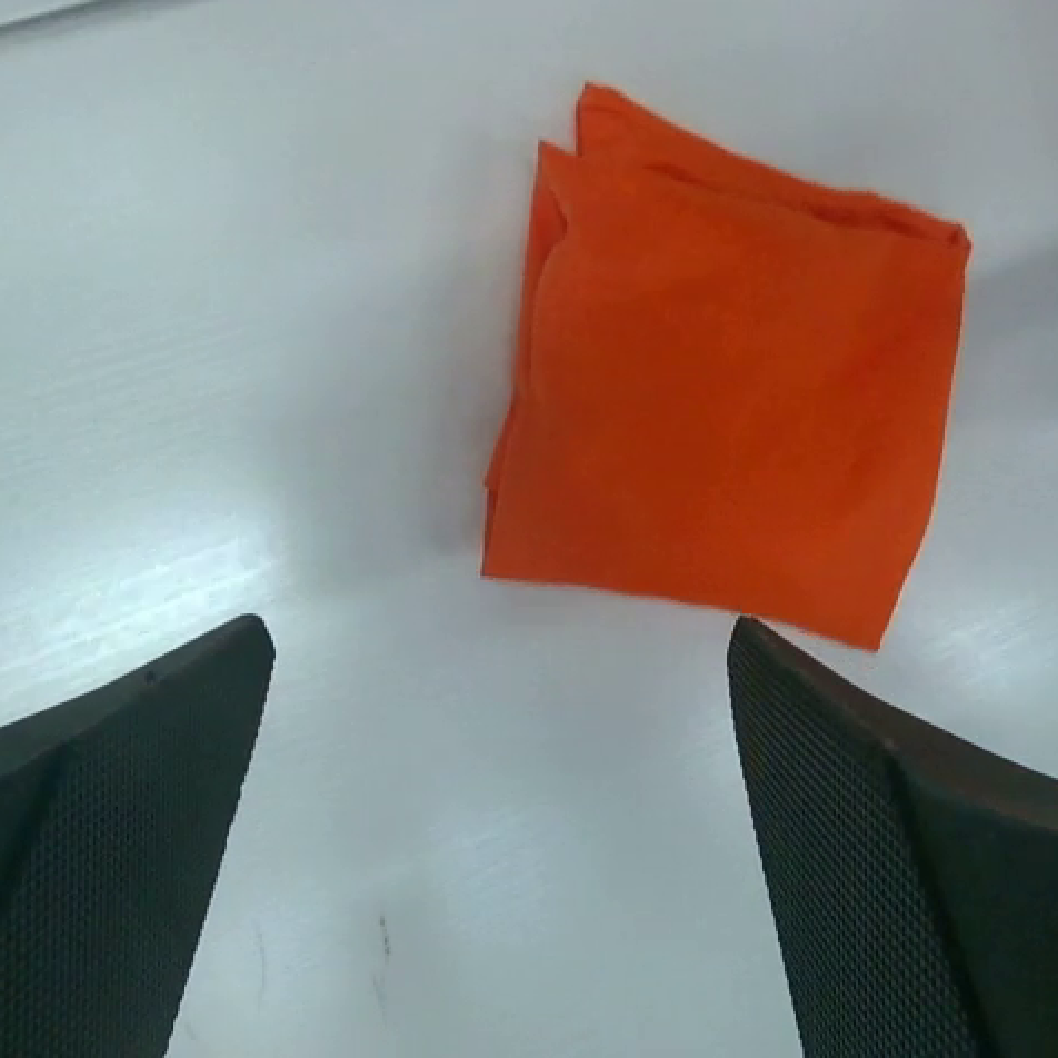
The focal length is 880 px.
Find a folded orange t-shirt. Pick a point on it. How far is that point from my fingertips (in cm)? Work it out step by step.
Where the fingertips would meet: pixel (493, 630), depth ≈ 14.9 cm
Folded orange t-shirt: pixel (730, 414), depth ≈ 35.1 cm
Forward = object depth - fingertip depth = 35.1 - 14.9 = 20.2 cm
Right of the fingertips ≈ 8.7 cm
Down from the fingertips ≈ -6.4 cm
Total distance = √(forward² + right² + down²) = √(20.2² + 8.7² + (-6.4)²) = 22.9 cm
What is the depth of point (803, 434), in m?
0.359
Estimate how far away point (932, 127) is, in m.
0.414
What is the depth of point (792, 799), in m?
0.115
